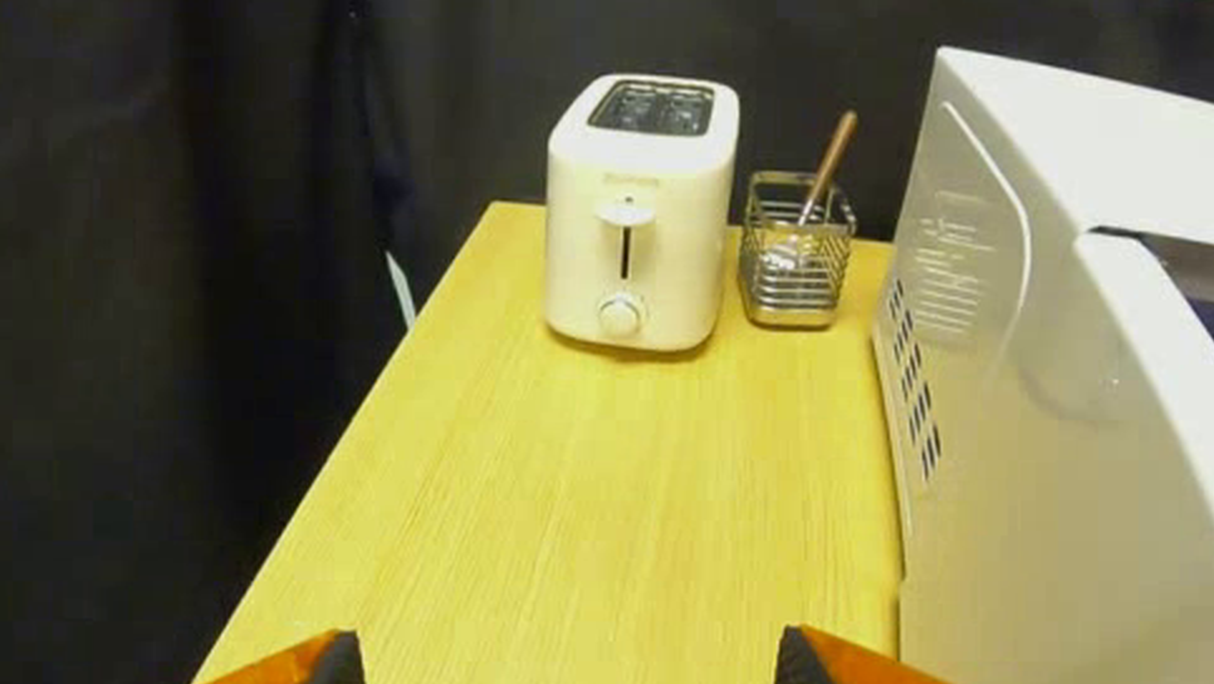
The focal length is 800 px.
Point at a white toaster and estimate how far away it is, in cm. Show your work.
Location: (637, 187)
Endpoints: (545, 202), (728, 220)
Size in the image = √((728 - 545)² + (220 - 202)²) = 184 px
Physical size ≈ 11.8 cm
Distance = focal length · physical size / size in the image = 800 · 11.8 / 184 = 51.3 cm
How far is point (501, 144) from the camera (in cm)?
74.9
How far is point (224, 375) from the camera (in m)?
0.554
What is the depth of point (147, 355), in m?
0.457
